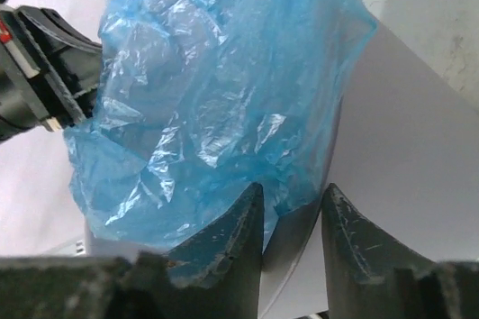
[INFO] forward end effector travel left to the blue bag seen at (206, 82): 1.1 in
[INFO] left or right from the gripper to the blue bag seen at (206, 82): Left
